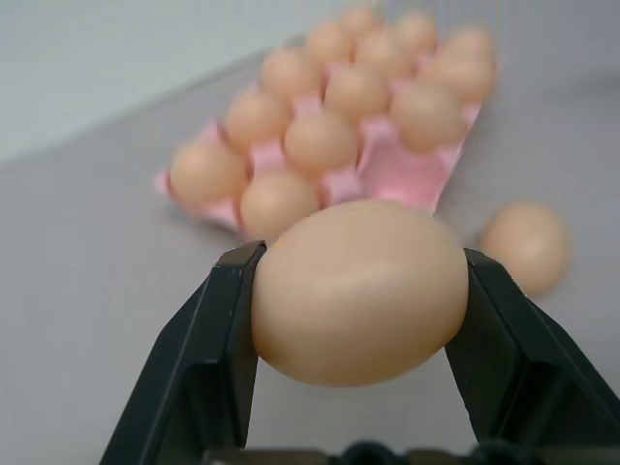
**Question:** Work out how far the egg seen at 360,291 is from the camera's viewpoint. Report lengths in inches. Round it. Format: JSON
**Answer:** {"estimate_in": 3}

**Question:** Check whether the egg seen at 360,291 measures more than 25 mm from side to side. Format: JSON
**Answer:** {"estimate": true}

